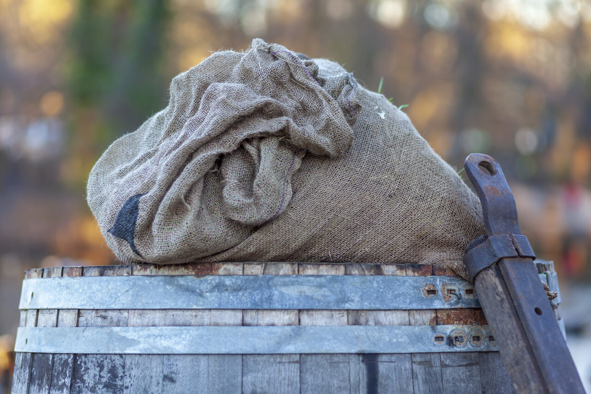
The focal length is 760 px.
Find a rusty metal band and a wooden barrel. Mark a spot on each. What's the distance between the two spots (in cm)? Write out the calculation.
Rusty metal band: at (250, 294), depth: about 80.4 cm
Wooden barrel: at (256, 328), depth: about 79.3 cm
Difference in the image plane: about 3.4 cm
Depth difference = 80.4 - 79.3 = 1.1 cm
Total distance = sqrt(difference in the image plane^2 + depth difference^2) = sqrt(3.4^2 + 1.1^2) = 3.6 cm
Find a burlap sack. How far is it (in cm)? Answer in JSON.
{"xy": [280, 172], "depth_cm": 85.3}
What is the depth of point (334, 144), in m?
0.88
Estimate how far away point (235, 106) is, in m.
0.85
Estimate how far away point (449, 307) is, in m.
0.83
